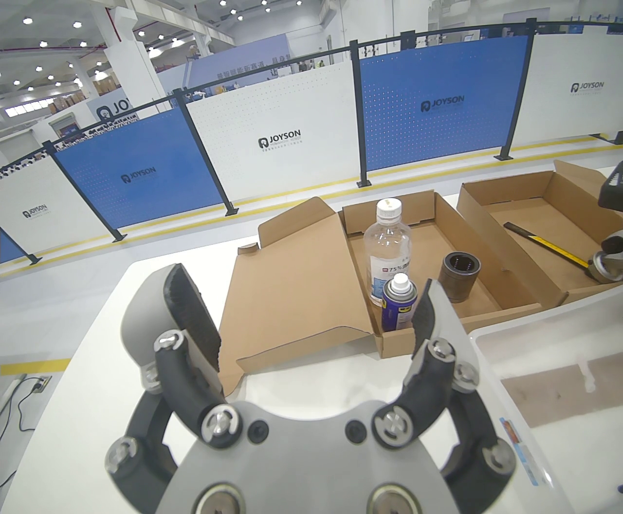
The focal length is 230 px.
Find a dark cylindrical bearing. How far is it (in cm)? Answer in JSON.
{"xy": [460, 274], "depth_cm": 33.2}
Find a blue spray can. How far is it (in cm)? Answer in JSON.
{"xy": [398, 304], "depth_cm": 29.8}
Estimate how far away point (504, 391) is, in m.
0.202
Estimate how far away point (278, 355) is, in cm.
31.2
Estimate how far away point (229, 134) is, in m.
2.096
